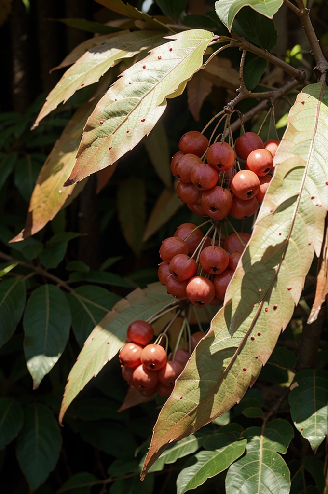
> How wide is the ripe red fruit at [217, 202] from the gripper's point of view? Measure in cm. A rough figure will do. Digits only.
1
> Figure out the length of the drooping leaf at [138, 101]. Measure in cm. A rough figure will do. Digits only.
6
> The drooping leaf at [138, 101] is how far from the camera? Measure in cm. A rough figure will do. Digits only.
19
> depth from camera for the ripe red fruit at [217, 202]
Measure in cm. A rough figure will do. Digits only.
19
